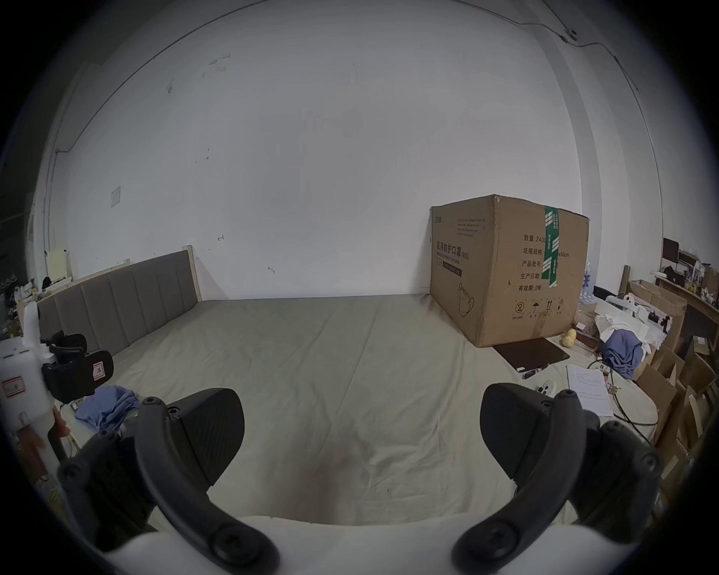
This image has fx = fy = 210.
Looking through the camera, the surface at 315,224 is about 1.110 m away.
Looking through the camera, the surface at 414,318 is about 0.884 m away.
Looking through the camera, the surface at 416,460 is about 0.291 m away.
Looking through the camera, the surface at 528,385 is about 0.414 m away.
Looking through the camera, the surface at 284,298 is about 1.203 m away.
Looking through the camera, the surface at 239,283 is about 1.209 m away.
